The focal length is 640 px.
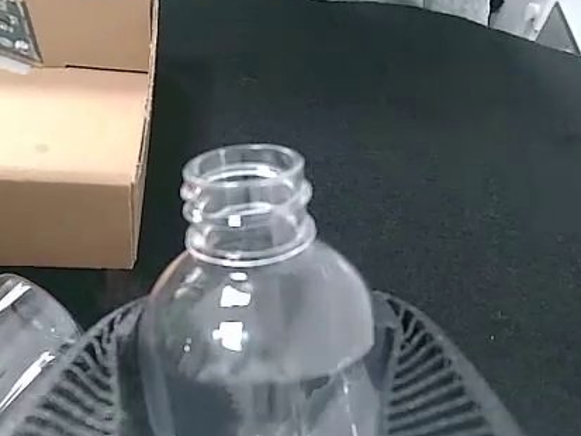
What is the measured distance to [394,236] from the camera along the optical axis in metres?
0.30

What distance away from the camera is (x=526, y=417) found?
24.7 centimetres

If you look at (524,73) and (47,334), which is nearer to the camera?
(47,334)

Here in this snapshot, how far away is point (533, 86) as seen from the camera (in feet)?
1.27

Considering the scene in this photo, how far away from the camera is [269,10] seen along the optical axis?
0.43 m

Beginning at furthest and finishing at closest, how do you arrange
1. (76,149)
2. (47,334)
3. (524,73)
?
(524,73)
(76,149)
(47,334)

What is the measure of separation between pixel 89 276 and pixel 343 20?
0.826 ft

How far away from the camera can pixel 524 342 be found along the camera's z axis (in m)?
0.27

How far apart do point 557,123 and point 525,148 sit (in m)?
0.03

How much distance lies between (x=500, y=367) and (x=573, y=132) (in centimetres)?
16.5

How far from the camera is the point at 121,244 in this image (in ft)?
0.86

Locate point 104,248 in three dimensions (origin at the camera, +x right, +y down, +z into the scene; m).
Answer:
(-0.078, 0.013, 0.265)

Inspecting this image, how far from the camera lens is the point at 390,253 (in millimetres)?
294

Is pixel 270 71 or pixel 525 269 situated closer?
pixel 525 269

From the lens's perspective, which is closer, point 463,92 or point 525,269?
point 525,269

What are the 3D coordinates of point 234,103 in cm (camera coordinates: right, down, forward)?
(-3.2, -6.5, 35.8)

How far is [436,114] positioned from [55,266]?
22.0cm

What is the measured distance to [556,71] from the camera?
0.40 metres

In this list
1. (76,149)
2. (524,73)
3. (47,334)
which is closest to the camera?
(47,334)

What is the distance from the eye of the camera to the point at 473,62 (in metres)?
0.40

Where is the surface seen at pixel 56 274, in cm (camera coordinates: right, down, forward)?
(-10.0, 2.4, 27.1)

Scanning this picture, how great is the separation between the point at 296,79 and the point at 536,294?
0.18 m

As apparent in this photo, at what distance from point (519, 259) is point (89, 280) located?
194mm
